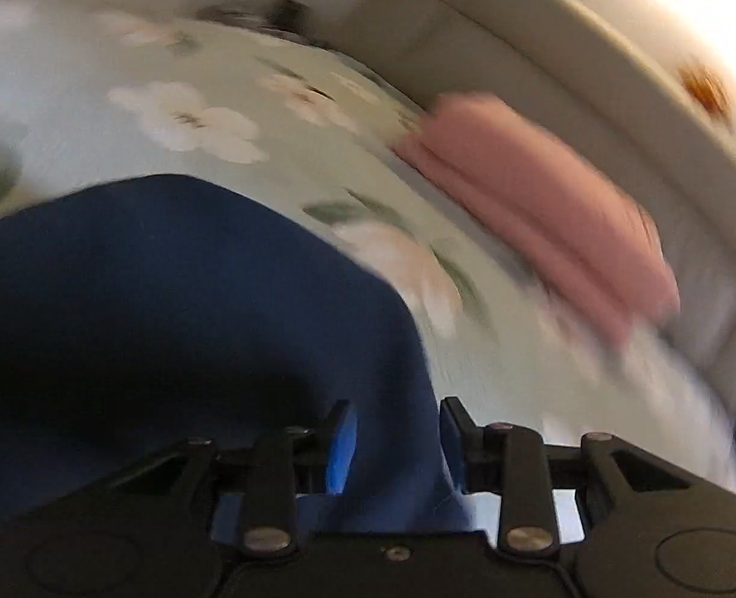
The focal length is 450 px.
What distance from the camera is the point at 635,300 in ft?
2.467

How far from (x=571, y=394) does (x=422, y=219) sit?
13.19 inches

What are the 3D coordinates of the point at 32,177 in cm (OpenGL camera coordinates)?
(-25.9, 9.2, -26.8)

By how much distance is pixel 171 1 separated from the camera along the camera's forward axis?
1.378 meters

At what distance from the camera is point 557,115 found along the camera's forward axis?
3.977 feet

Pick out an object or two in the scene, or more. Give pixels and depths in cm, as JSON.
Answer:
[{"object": "floral bed", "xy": [214, 120], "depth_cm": 52.8}]

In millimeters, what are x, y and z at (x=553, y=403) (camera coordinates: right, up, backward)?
(217, -125, -495)

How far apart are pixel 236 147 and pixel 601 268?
659 mm

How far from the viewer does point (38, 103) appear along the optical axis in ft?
1.092

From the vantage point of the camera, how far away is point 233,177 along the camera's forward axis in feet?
1.494

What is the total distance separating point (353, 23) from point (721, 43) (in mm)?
1324

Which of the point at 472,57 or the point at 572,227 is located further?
the point at 472,57

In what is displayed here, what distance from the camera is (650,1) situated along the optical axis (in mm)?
1097

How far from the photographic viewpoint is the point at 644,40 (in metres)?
1.149

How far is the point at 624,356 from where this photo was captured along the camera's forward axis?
0.809 m

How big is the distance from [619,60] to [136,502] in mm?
1509

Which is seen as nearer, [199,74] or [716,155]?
[199,74]

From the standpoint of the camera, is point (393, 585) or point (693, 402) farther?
point (693, 402)
